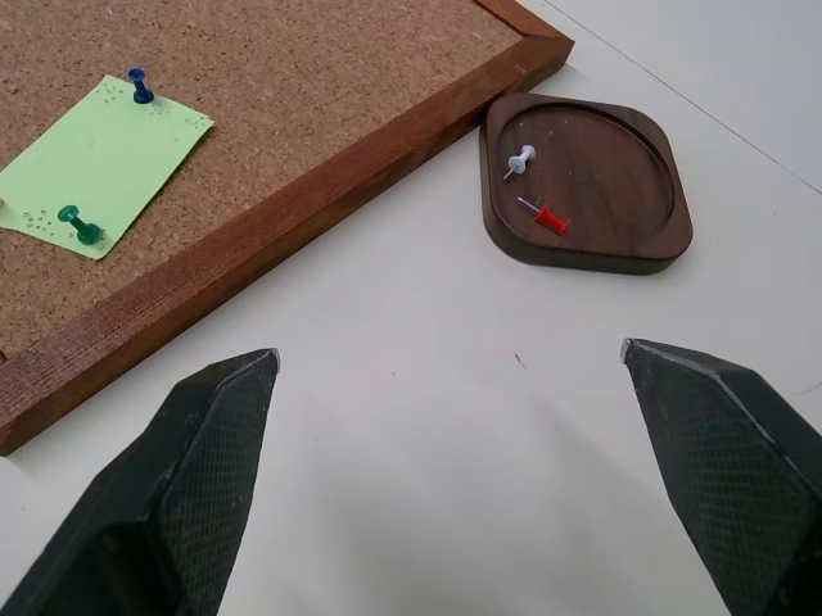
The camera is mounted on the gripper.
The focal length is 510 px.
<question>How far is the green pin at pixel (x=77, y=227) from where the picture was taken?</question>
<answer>16.6 centimeters</answer>
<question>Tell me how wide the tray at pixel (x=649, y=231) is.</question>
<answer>9.1 centimeters</answer>
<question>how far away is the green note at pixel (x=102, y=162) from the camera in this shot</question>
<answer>18.8 centimeters</answer>
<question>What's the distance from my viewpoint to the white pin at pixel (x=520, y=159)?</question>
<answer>21.4 centimeters</answer>
